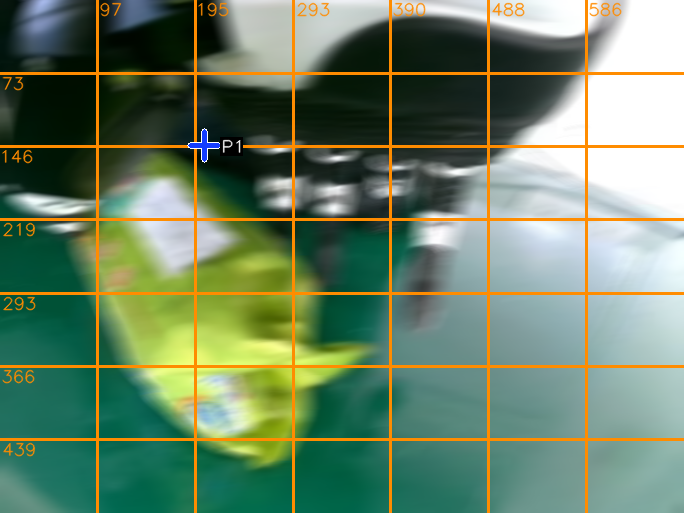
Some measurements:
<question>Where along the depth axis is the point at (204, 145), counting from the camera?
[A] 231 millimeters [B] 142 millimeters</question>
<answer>[A]</answer>
